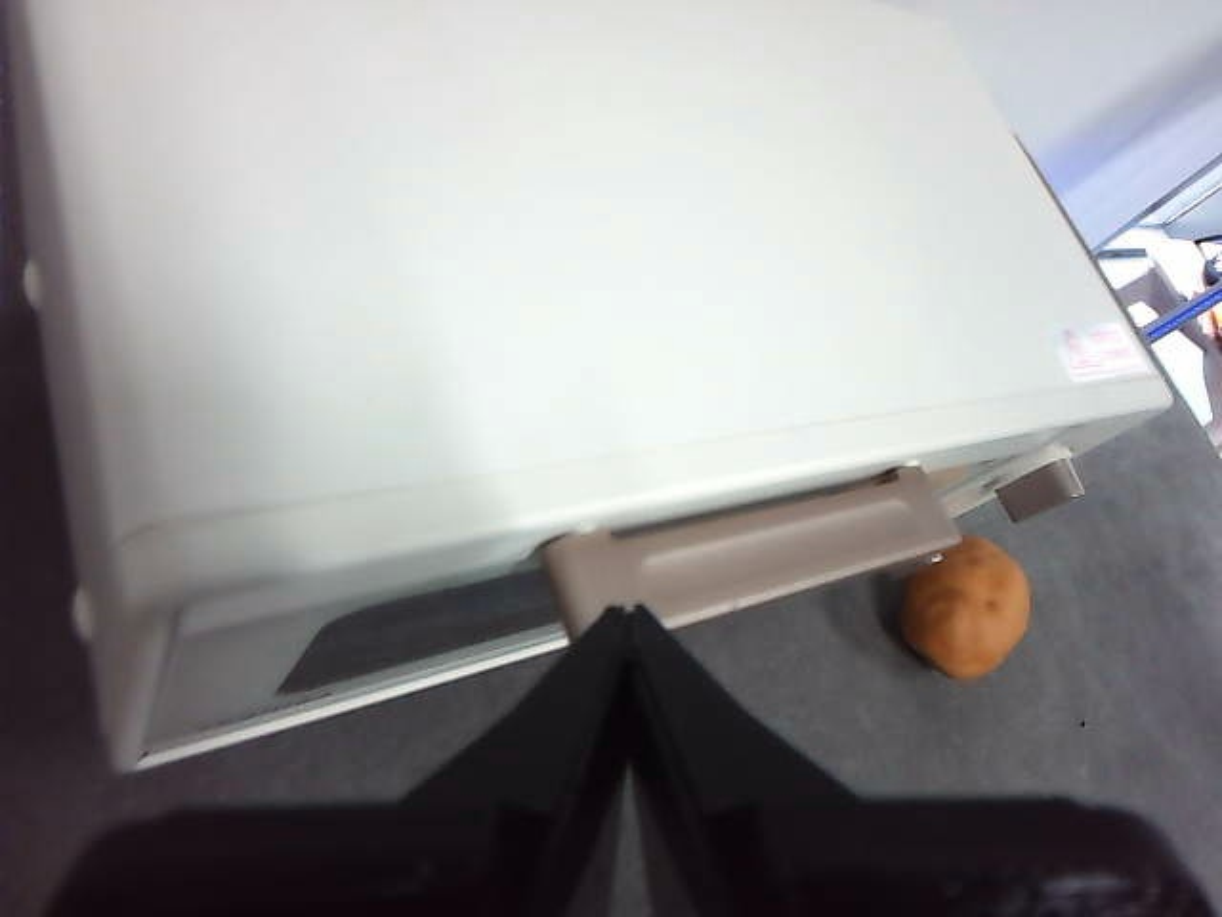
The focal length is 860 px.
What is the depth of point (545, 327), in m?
0.202
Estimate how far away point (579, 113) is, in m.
0.243
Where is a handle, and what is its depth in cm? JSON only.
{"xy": [755, 551], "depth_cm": 22.3}
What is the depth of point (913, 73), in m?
0.352
